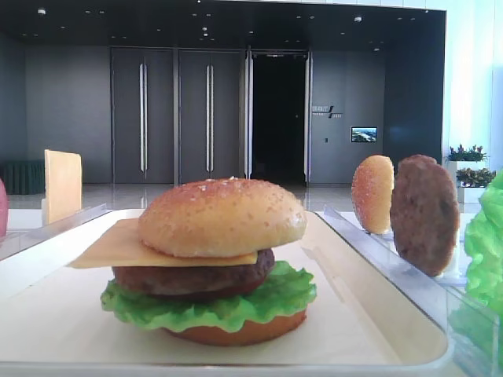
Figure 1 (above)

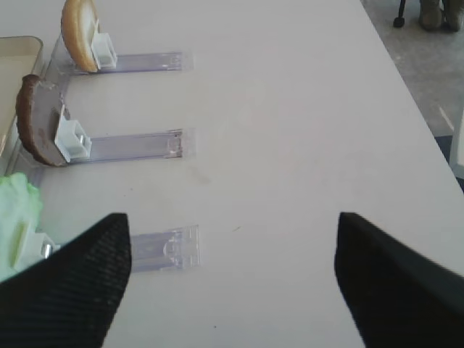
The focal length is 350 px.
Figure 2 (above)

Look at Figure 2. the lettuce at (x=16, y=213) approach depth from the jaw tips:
14 centimeters
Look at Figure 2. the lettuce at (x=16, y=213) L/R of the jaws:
left
